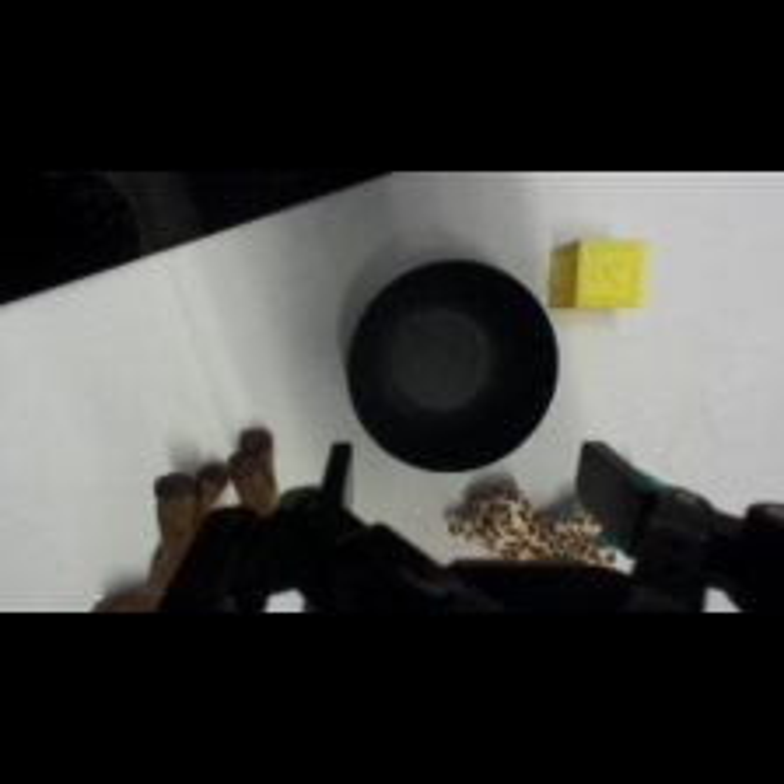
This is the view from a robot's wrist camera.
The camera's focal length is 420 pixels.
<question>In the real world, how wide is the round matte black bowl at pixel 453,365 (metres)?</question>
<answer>0.173</answer>
